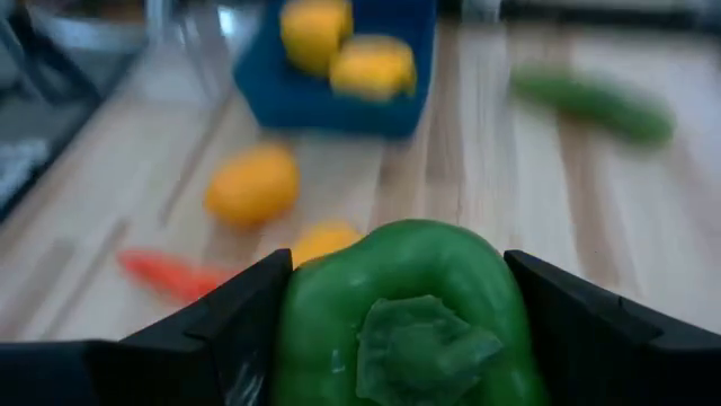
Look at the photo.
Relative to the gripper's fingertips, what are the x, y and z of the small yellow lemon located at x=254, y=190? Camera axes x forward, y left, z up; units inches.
(7.0, 3.9, 1.2)

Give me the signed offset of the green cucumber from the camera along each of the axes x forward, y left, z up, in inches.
(14.5, -9.1, 4.2)

